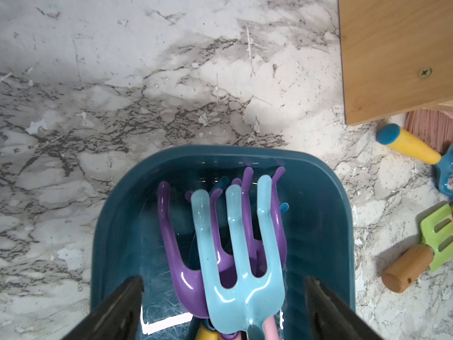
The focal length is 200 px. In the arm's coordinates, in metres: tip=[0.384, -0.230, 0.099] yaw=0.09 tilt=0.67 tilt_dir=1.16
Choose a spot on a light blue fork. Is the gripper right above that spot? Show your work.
Light blue fork: at (237, 270)
Spot straight below the gripper: (204, 266)
Gap right in the image ≈ 0.021 m
Gap up in the image ≈ -0.003 m
Image right, in the arm's axes = (cos(yaw), sin(yaw)) = (cos(0.09), sin(0.09)) = (0.996, 0.090)
Image up, in the arm's axes = (-sin(yaw), cos(yaw)) = (-0.090, 0.996)
Move = gap right * image right + gap up * image up = 0.021 * (0.996, 0.090) + (-0.003) * (-0.090, 0.996) = (0.021, -0.001) m
Goal = tip + move = (0.384, -0.230) + (0.021, -0.001) = (0.405, -0.231) m
Distance to move = sqrt(0.021^2 + (-0.001)^2) = 0.021 m
Lined up (within 0.02 m)? 0.021 >= 0.02, so no
